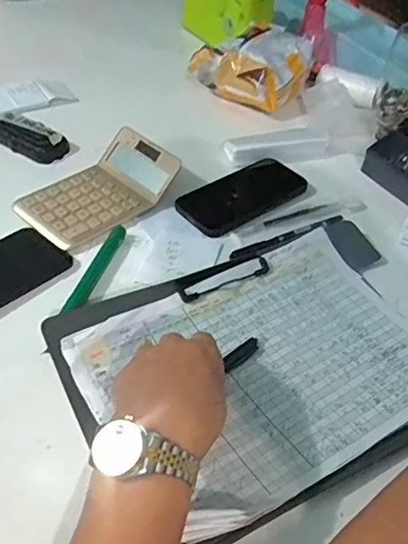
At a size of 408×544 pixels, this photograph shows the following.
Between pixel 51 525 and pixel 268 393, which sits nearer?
pixel 51 525

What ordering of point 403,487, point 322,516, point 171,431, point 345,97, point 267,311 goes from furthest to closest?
point 345,97 > point 267,311 > point 322,516 > point 403,487 > point 171,431

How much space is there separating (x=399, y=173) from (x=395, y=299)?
192 mm

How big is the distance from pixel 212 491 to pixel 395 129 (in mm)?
556

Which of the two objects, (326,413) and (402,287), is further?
(402,287)

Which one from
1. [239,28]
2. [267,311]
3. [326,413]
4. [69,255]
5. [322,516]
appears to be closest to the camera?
[322,516]

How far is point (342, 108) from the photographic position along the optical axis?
0.765 metres

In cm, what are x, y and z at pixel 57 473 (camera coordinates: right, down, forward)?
(-10.9, 15.1, 38.1)

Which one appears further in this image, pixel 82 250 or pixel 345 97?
pixel 345 97

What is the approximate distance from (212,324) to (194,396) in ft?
0.552

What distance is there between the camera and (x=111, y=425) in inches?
11.00

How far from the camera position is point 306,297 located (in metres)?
0.503

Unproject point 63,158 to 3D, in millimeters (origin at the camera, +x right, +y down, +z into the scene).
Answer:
(-177, -143, 681)

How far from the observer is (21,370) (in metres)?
0.442

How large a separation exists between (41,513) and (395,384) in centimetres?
29.5

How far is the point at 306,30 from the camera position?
0.871 meters

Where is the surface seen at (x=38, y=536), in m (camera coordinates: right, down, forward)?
(-0.115, 0.184, 0.350)

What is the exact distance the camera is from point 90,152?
2.271 ft

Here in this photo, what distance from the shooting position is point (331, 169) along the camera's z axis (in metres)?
0.666

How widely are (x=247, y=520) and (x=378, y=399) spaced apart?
0.153m

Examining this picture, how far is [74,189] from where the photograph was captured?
0.609 metres

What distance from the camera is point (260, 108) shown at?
2.492 ft

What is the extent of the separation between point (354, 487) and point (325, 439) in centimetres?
4.0
